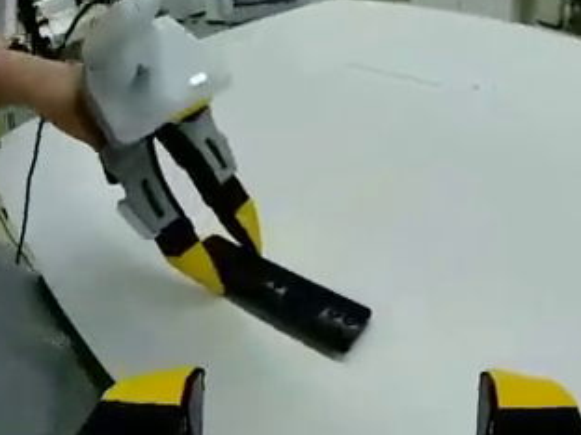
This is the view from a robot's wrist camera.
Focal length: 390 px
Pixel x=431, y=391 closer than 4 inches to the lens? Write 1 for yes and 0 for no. 0
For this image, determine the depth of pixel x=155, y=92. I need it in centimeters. 18.6 centimeters
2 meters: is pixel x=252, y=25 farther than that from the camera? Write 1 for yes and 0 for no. 0
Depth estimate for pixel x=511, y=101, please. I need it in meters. 0.495 meters
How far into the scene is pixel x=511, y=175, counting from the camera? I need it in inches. 14.6 inches
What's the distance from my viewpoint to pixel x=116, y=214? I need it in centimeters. 40.2 centimeters
